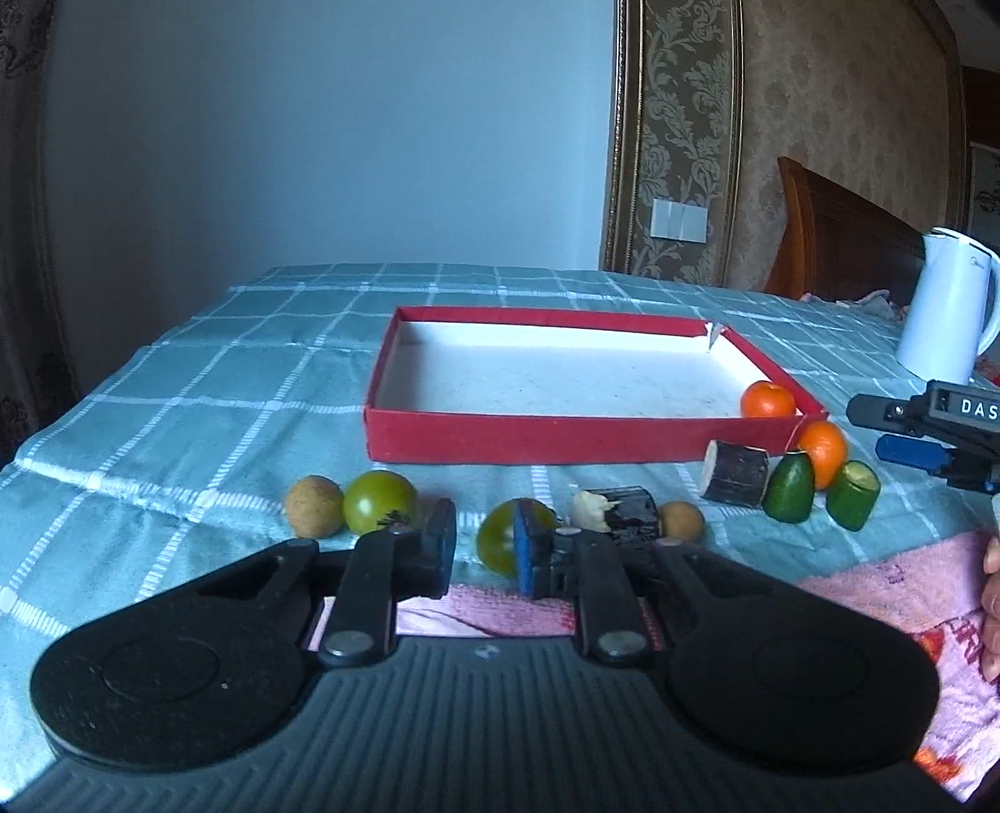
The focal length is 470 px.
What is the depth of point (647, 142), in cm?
87.4
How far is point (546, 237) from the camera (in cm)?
98.1
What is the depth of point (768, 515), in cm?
22.6
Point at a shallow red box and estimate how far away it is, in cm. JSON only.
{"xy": [467, 385], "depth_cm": 34.7}
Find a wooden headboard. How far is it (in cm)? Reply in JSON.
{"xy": [842, 246], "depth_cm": 112.2}
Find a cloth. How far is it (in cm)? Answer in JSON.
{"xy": [164, 478], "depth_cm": 22.2}
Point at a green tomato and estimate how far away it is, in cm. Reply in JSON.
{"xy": [380, 498], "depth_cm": 19.0}
